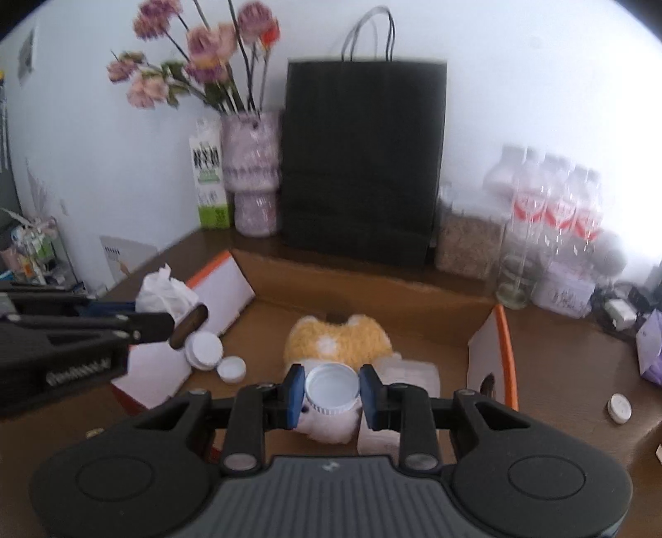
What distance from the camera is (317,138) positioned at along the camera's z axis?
0.436 metres

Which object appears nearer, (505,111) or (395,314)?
(395,314)

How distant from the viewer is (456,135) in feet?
1.458

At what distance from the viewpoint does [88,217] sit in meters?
0.988

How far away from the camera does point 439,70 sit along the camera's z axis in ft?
0.997

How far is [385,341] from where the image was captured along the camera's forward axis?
0.954 ft

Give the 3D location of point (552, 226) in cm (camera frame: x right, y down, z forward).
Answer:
(36.7, -12.0, 40.5)

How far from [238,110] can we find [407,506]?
56.5 cm

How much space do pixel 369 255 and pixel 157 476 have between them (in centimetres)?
47.8

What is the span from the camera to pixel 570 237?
40.1 cm

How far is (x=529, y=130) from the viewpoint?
381 mm

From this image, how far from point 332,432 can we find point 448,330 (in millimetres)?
187

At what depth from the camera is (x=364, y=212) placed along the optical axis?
47.2 centimetres

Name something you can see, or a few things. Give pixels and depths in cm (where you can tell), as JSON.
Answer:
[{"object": "whitish block", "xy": [408, 373], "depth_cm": 25.8}, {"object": "box", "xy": [503, 344], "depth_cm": 24.8}, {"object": "yellow-and-white plush toy", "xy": [335, 339], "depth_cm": 27.1}, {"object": "white round lid", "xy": [331, 387]}, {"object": "tissue", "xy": [164, 289], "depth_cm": 17.2}, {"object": "grain jar", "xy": [468, 240], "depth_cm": 43.4}]

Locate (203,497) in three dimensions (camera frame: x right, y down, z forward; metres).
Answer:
(-0.023, 0.035, 0.043)

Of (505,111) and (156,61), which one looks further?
(156,61)

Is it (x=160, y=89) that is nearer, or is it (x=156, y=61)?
(x=160, y=89)

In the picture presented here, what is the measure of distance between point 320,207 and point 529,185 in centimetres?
35.9
